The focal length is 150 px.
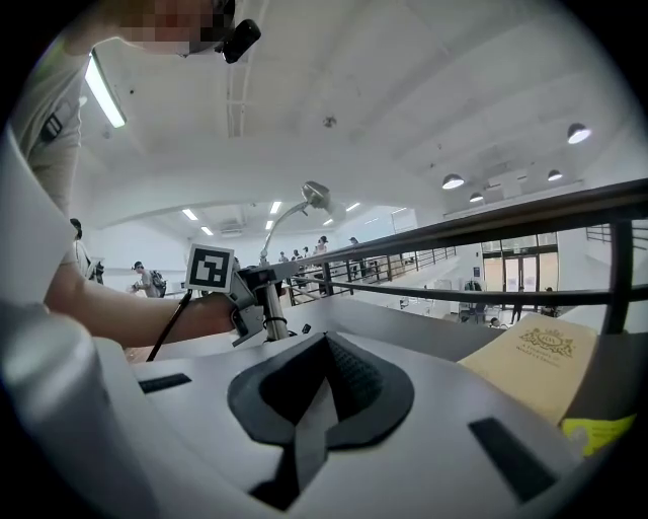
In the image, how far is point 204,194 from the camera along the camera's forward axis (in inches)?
79.49

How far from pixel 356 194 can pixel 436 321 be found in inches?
138.82

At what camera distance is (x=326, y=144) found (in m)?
2.983

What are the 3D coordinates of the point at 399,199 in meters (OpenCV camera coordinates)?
(2.191, -1.750, 4.130)

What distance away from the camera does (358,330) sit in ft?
1.457

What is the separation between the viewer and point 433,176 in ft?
14.076

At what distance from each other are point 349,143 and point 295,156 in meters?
1.478

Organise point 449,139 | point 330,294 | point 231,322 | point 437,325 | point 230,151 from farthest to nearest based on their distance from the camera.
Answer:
point 449,139 > point 230,151 > point 330,294 > point 437,325 > point 231,322

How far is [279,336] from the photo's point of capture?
0.903 ft

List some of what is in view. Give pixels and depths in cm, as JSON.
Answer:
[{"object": "lamp", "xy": [315, 193], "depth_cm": 34.8}]

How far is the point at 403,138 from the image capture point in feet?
9.705

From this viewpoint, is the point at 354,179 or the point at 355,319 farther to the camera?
the point at 354,179

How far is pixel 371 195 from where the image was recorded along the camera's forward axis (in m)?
3.629

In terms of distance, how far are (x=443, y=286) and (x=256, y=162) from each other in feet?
27.630

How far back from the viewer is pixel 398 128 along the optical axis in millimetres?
2657

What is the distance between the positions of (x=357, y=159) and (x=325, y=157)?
0.922 meters

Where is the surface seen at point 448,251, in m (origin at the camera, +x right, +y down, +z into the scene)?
(5.314, -0.259, 5.604)

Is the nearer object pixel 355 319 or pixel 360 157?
pixel 355 319
